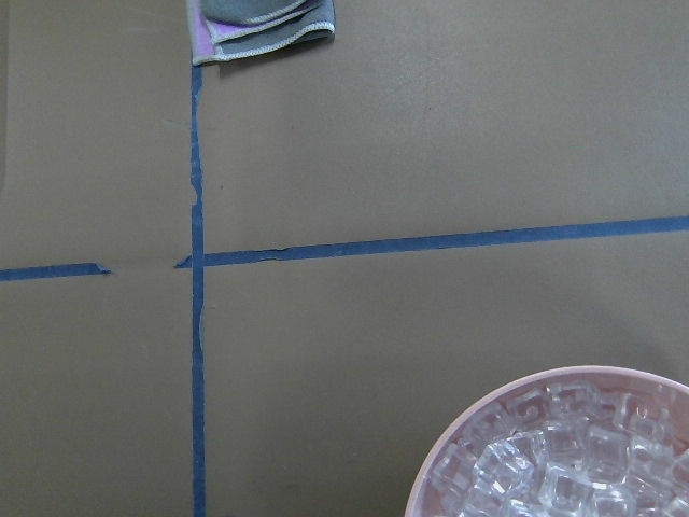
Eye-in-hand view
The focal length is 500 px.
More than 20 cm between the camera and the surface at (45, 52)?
yes
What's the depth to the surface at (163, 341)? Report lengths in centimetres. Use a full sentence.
Seen from the camera, the surface at (163, 341) lies at a depth of 39.1 cm.
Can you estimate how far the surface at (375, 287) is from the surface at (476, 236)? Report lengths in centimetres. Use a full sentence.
The distance of the surface at (476, 236) from the surface at (375, 287) is about 8.4 cm.
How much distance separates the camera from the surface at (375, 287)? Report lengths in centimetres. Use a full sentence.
The surface at (375, 287) appears at a camera distance of 37.4 cm.
